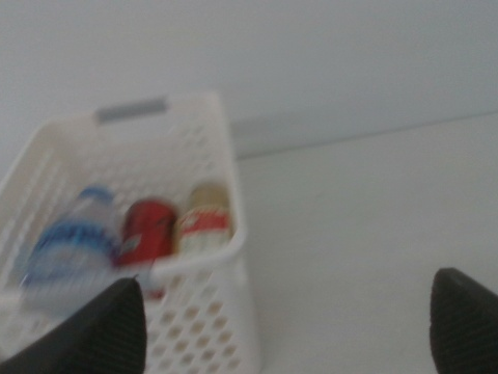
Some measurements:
Calculate the gripper-frame translation, excluding approach, that aligns the gripper with the dustbin. I need it in cm. Answer in a sentence.

Centering the claw on the dustbin means moving it 4.6 cm to the left and 10.3 cm down.

How far should the hand move laterally to line up with the red can? I need it in cm. Answer in a sentence.

Centering the tool tip on the red can calls for a sideways translation of 11.2 cm to the left.

How far off are the gripper fingertips from the yellow-liquid bottle? I need it in cm. Answer in a sentence.

The straight-line distance between the gripper tips and the yellow-liquid bottle is 30.0 cm.

How far to go forward till I'm level with the red can? I need it in cm. Answer in a sentence.

Counting only the direction the gripper points, the red can is ahead of the jaw tips by 26.7 cm.

distance from camera to the dustbin? I need it in cm. Answer in a sentence.

Along the camera's viewing axis, the dustbin is 28.8 cm out.

